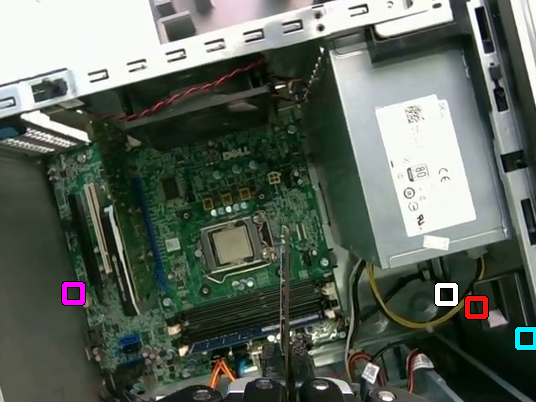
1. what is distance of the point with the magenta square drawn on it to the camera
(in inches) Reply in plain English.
The point with the magenta square drawn on it lies at roughly 13.8 inches from the camera.
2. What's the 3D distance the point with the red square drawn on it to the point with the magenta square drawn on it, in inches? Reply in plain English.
The vector from the point with the red square drawn on it to the point with the magenta square drawn on it has a length of 13.2 inches.
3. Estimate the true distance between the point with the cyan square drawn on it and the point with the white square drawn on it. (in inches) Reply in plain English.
Going straight from the point with the cyan square drawn on it to the point with the white square drawn on it covers 5.5 inches.
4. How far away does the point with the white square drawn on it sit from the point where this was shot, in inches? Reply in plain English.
The distance from the camera to the point with the white square drawn on it is 14.7 inches.
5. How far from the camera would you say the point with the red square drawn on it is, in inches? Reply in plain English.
Along the camera's viewing axis, the point with the red square drawn on it is 8.9 inches out.
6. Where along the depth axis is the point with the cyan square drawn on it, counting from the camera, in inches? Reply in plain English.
In this image, the depth of the point with the cyan square drawn on it is roughly 9.2 inches.
